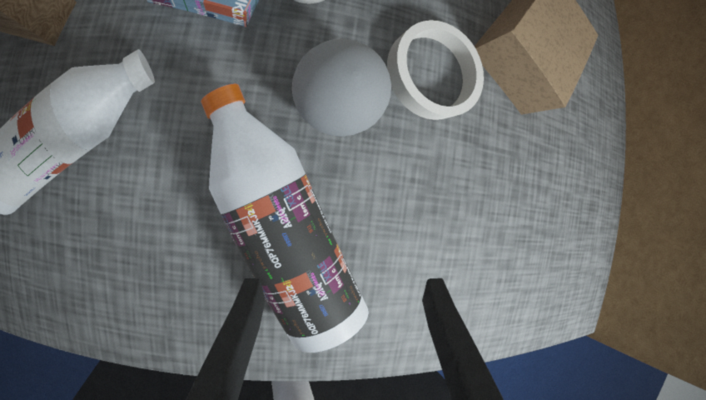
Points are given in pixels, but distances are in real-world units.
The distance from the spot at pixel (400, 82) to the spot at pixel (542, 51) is 14.7 cm.
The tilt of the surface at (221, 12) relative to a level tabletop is 90 deg.
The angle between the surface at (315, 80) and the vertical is 48 deg.
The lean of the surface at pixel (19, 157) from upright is 66 deg.
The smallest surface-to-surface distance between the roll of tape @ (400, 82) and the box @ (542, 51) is 1.2 cm.
